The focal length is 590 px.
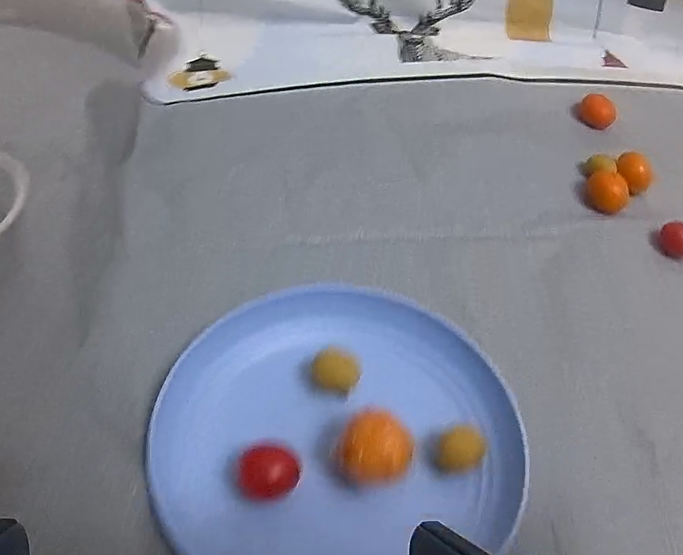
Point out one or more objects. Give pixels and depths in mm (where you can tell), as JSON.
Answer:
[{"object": "light blue plate", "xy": [209, 346], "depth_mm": 318}, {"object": "orange fruit", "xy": [375, 447], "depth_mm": 282}, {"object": "white cable", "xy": [22, 185]}, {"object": "red tomato", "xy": [268, 470], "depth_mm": 271}]

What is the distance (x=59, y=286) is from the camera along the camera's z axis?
11.23 inches

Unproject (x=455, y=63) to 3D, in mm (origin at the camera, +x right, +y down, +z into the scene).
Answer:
(126, -226, 587)

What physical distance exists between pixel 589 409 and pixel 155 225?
1.053 ft

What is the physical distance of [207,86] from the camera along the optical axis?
1.800 feet

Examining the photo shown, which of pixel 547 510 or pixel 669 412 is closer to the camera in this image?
pixel 547 510

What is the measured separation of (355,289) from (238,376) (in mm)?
88

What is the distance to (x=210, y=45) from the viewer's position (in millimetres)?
596

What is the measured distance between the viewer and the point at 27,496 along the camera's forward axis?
19.8 centimetres

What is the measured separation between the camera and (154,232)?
403 mm

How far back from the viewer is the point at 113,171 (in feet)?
1.269

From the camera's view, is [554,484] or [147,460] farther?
[554,484]

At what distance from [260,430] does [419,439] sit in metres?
0.087

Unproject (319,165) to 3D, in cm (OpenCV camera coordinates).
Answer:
(-1.6, -9.2, 47.6)

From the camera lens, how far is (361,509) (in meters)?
0.283

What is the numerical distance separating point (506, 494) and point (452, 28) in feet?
1.783

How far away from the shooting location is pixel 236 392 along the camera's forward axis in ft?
1.036

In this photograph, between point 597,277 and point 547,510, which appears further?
point 597,277
